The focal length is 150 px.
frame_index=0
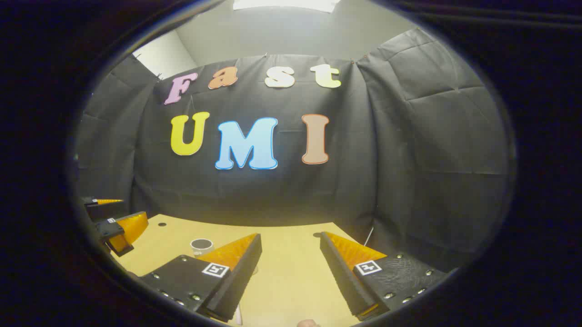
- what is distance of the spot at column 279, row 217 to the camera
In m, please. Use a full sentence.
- Along the camera's viewing axis, the spot at column 279, row 217 is 0.740 metres out.
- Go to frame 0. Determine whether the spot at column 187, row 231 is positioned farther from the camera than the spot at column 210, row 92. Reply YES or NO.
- NO.
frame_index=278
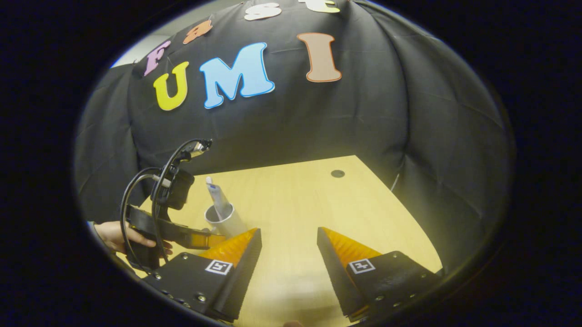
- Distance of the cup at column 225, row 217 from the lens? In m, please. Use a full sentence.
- The cup at column 225, row 217 has a depth from the camera of 0.261 metres.
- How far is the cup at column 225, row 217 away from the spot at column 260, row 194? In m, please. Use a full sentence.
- Between the cup at column 225, row 217 and the spot at column 260, row 194, the distance is 0.230 metres.
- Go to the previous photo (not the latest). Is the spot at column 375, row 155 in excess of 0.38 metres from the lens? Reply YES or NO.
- YES.
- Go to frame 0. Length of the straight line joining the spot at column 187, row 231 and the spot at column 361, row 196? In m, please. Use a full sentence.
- Measured in 3D, the distance from the spot at column 187, row 231 to the spot at column 361, row 196 is 0.940 metres.
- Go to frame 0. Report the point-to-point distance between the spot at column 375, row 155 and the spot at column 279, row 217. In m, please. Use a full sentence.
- The straight-line distance between the spot at column 375, row 155 and the spot at column 279, row 217 is 0.658 metres.
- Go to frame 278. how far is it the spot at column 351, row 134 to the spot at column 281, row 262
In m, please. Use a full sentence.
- The spot at column 351, row 134 and the spot at column 281, row 262 sit about 0.593 metres from each other.
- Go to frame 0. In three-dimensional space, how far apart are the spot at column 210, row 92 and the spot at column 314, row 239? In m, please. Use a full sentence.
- A straight line from the spot at column 210, row 92 to the spot at column 314, row 239 would be 1.128 metres long.
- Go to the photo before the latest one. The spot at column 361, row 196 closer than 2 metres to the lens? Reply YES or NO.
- YES.
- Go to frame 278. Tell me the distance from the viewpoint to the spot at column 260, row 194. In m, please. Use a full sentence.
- The picture puts the spot at column 260, row 194 at a depth of 0.489 metres.
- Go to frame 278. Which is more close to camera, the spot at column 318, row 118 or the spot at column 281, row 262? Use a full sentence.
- Weighing the spot at column 318, row 118 against the spot at column 281, row 262 for camera distance, the nearer is the spot at column 281, row 262.
